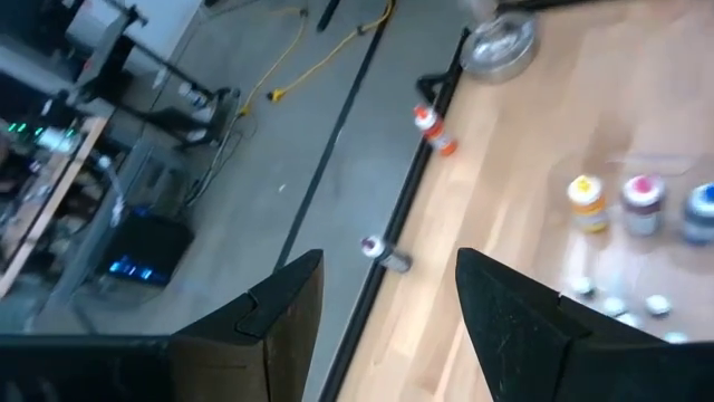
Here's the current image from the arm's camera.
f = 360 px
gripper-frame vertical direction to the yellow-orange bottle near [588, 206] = Down
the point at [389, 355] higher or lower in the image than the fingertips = Lower
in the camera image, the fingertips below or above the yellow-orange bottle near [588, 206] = Below
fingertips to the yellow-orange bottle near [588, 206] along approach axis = 27 cm
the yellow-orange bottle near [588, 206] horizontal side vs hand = Right
